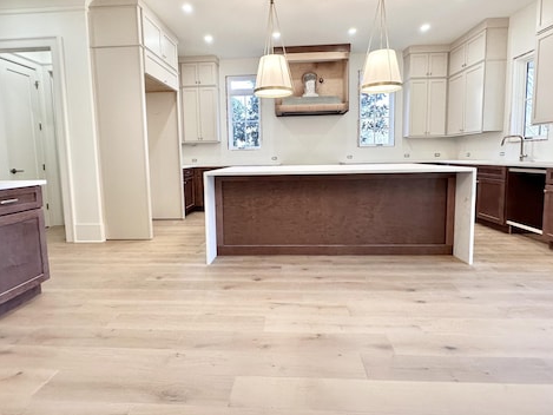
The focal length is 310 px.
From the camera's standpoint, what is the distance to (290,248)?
10.5 ft

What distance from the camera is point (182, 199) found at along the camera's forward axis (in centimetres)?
507

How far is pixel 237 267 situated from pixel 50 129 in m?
3.73

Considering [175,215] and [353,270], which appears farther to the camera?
[175,215]

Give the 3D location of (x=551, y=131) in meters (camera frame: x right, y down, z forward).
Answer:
(3.37, -0.94, 3.73)

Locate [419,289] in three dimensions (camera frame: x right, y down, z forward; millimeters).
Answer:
(1058, 598, 2350)

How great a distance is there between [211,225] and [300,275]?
998mm

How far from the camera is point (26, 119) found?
4190mm

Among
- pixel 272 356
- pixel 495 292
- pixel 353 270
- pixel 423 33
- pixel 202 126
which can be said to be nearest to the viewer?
pixel 272 356

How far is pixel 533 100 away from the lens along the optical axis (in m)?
3.61

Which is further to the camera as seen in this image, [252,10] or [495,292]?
[252,10]

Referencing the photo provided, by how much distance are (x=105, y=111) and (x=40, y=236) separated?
6.13 feet

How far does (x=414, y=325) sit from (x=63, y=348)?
76.8 inches

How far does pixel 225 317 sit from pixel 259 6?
359 cm

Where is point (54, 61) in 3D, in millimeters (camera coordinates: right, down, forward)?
(-2496, -1650, 3456)

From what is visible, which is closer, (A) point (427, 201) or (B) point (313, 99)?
(A) point (427, 201)

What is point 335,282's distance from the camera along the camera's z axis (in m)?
2.51

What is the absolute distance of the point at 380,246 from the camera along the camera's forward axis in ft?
10.3

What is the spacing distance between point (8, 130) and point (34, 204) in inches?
101

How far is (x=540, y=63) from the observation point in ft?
11.3

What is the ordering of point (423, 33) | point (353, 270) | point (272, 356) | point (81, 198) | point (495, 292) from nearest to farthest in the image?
point (272, 356), point (495, 292), point (353, 270), point (81, 198), point (423, 33)

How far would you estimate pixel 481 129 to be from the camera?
15.2ft

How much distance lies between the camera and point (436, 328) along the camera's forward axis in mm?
1840
